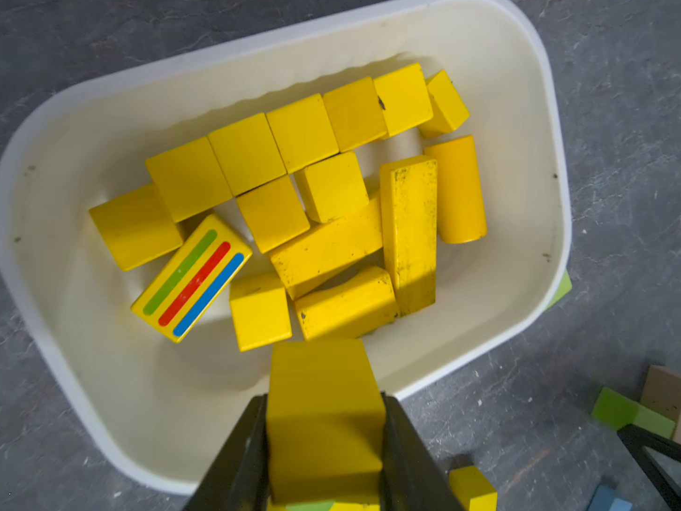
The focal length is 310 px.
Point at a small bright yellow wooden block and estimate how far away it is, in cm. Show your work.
Location: (244, 145)
Endpoints: (220, 166), (275, 142)
Apparent size = sqrt((275 - 220)^2 + (166 - 142)^2) = 60 px
Real size: about 2.9 cm
Depth = focal length * real size / apparent size = 310 * 2.9 / 60 = 15.0 cm
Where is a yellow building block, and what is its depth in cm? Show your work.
Location: (325, 401)
Endpoints: (266, 423), (384, 420)
Apparent size = sqrt((384 - 266)^2 + (423 - 420)^2) = 118 px
Real size: about 3.0 cm
Depth = focal length * real size / apparent size = 310 * 3.0 / 118 = 7.9 cm
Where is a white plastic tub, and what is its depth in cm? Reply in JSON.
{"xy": [159, 397], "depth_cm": 15.8}
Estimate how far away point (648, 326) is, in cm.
29.9
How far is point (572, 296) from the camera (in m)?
0.267
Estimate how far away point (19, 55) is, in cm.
15.2
